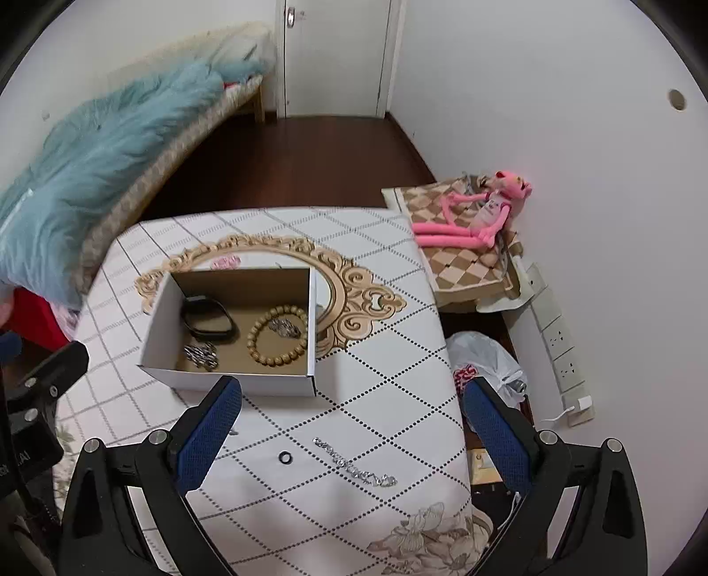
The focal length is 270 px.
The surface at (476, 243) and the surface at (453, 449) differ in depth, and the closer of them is the surface at (453, 449).
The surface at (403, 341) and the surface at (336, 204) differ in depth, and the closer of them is the surface at (403, 341).
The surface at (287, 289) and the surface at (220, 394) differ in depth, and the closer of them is the surface at (220, 394).
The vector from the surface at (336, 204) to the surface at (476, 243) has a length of 69 cm.
